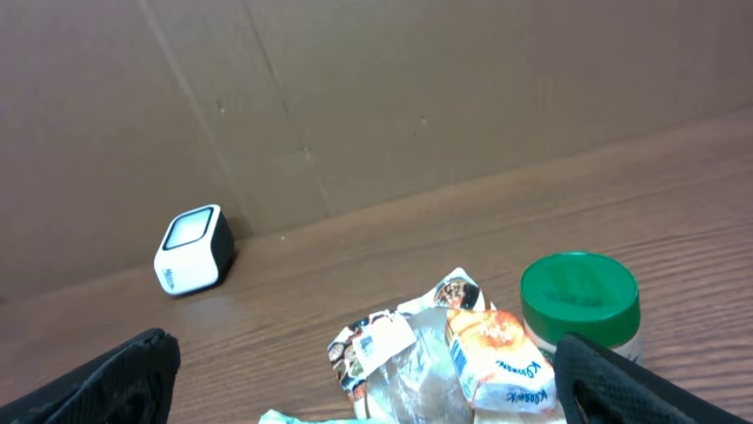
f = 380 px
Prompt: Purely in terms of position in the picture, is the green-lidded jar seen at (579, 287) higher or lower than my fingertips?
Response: higher

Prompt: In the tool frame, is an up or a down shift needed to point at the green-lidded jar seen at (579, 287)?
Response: down

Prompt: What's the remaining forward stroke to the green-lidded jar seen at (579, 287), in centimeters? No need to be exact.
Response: 12 cm

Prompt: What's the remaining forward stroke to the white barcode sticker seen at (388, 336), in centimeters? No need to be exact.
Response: 17 cm

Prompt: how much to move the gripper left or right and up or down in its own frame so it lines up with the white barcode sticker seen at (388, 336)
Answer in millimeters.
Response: 12 mm to the right / 151 mm down

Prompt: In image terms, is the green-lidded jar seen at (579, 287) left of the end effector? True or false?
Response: false

